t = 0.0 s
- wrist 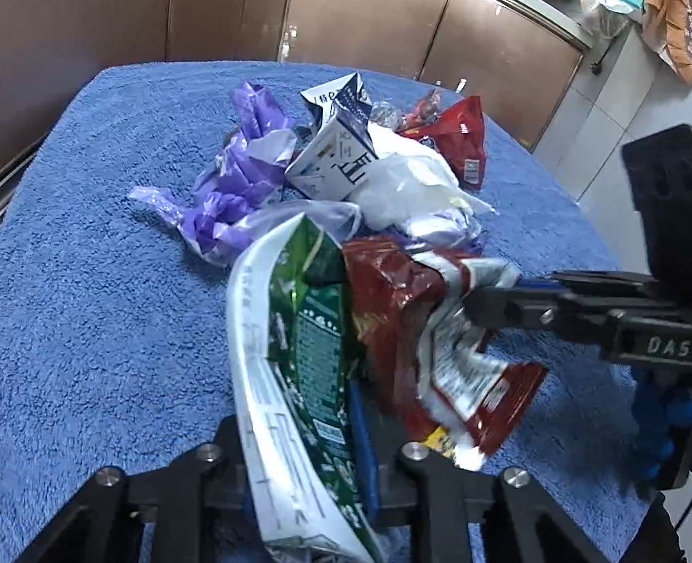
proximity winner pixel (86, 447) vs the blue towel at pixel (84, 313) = pixel (86, 447)
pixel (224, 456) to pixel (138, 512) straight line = 1.1 inches
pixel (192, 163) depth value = 8.2 inches
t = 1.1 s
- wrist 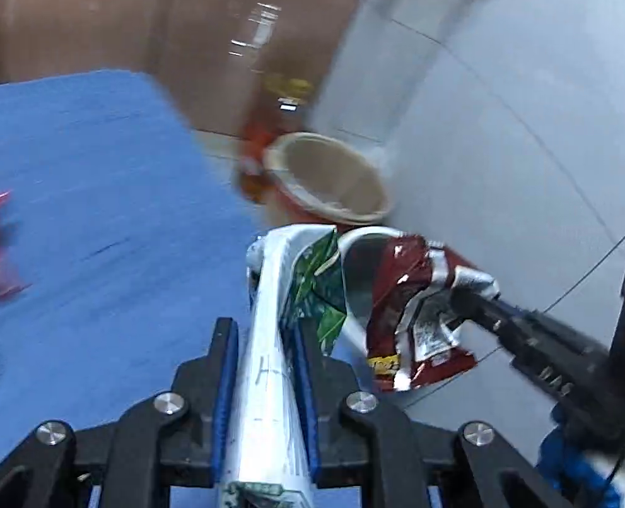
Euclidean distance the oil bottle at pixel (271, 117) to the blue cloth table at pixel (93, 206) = 28.7 inches
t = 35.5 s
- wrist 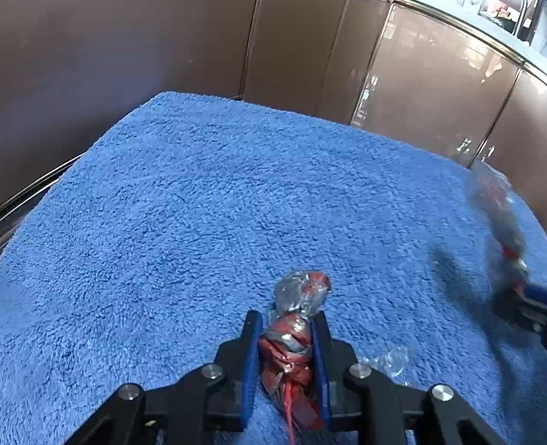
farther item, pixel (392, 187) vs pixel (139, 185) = pixel (392, 187)
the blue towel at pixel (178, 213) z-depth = 6.7 inches
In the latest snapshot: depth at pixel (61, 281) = 4.8 inches
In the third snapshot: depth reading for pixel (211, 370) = 2.9 inches
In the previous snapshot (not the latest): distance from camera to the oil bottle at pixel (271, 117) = 36.6 inches
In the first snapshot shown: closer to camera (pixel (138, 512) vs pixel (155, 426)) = pixel (138, 512)
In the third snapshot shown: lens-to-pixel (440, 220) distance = 8.5 inches
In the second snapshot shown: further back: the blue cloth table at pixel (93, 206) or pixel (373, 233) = pixel (373, 233)
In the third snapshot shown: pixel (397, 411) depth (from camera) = 2.1 inches
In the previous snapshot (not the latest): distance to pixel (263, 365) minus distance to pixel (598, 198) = -12.1 inches
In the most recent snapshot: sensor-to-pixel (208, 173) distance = 8.0 inches
